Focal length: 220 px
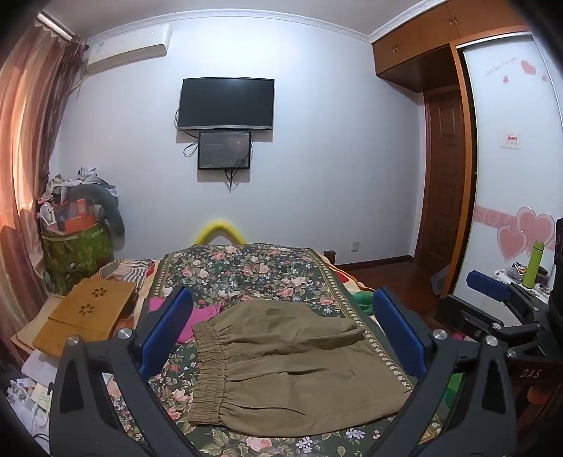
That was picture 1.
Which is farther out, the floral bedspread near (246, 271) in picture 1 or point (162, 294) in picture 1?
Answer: the floral bedspread near (246, 271) in picture 1
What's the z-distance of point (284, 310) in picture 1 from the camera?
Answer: 24 in
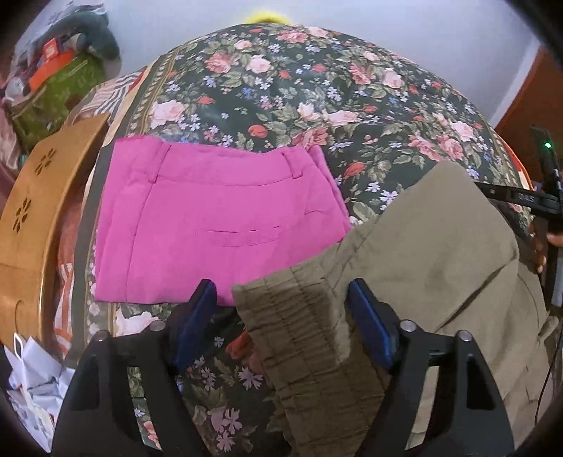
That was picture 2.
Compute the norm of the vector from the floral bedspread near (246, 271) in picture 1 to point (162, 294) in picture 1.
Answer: 15 in
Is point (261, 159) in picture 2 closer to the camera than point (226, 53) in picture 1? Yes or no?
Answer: yes
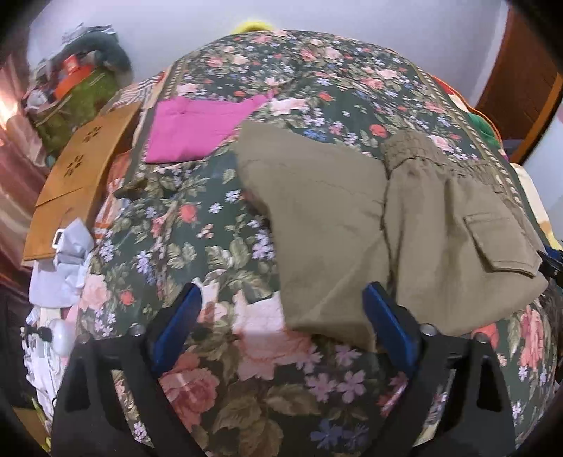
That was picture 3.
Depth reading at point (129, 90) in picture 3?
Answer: 24 in
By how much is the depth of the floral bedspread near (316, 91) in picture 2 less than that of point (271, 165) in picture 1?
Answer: 54 in
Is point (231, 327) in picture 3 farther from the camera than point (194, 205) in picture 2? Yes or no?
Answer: no
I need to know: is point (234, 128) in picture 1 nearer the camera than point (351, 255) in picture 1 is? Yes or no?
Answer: yes
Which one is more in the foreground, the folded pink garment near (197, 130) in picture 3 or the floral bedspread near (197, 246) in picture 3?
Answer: the floral bedspread
